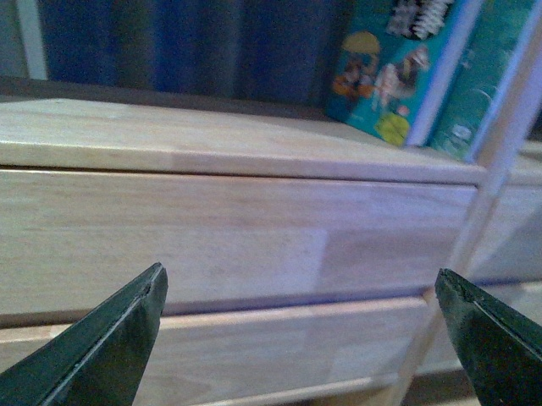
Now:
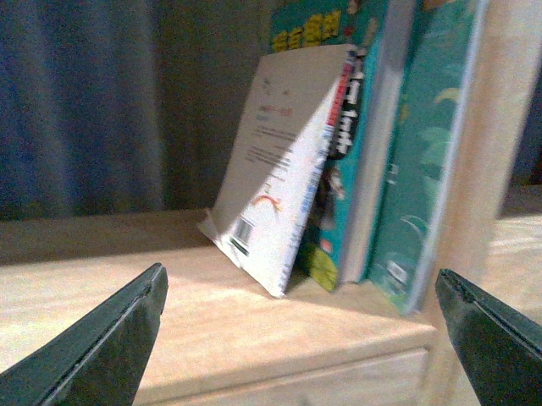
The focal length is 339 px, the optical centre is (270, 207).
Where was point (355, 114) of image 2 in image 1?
[451, 1]
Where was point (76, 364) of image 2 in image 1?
on the gripper
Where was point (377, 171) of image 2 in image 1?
[457, 52]
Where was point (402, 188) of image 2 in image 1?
[475, 66]
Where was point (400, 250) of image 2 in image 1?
[466, 114]
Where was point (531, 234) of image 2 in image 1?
out of view
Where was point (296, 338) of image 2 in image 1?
[390, 160]
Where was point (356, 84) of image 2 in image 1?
out of view
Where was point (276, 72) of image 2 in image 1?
out of view
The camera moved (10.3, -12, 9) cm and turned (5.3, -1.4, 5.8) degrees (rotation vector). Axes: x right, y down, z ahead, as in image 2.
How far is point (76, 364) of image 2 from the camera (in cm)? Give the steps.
Match in image 1: it moves with the camera, so can't triangulate
Depth by eye ~ 6.2 cm
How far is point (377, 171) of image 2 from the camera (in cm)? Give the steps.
Match in image 1: (457, 52)
Lens distortion: small
With the camera's turn undone = (457, 52) rotated by (-5.3, 1.4, -5.8) degrees = (446, 69)
Parallax in y = 69 - 171 = -102 px
Pixels from centre = 69 - 207 = -138 px
Depth = (focal length * move down - pixels from centre * move ahead) / parallax = (339 * (-12) - (-138) * 9) / (-102) = (-4068 - (-1242)) / (-102) = -2826 / (-102) = 27.7 cm
